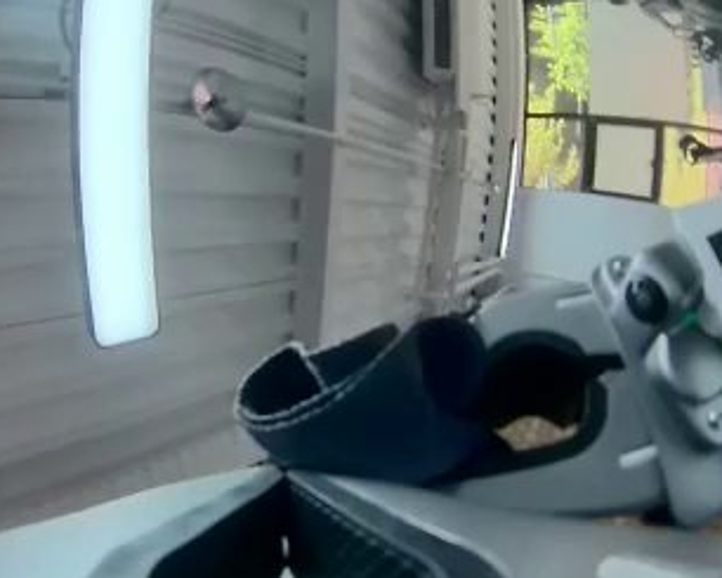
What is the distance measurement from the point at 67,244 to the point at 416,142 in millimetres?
2277

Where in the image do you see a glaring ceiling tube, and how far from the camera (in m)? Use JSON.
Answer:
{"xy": [116, 123], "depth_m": 0.607}

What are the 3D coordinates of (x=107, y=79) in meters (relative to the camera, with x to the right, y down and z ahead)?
(-0.508, -0.462, 0.564)

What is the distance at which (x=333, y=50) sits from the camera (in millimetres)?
1451

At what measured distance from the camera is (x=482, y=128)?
370.3 cm

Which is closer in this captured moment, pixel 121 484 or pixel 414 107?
pixel 121 484

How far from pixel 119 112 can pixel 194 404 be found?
1.25 meters

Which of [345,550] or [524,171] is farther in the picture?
[524,171]

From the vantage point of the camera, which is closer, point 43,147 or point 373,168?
point 43,147

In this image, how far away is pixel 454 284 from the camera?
2.89 meters

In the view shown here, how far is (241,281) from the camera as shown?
1.53m

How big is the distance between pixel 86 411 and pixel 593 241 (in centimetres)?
460.2

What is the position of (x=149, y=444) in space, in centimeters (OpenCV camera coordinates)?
(-86.6, 67.6, 125.0)

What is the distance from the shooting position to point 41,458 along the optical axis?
0.86m

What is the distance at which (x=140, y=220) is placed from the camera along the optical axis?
705mm

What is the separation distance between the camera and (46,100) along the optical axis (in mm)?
704

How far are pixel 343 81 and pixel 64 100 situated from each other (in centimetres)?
115.8

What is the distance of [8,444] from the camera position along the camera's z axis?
2.470ft
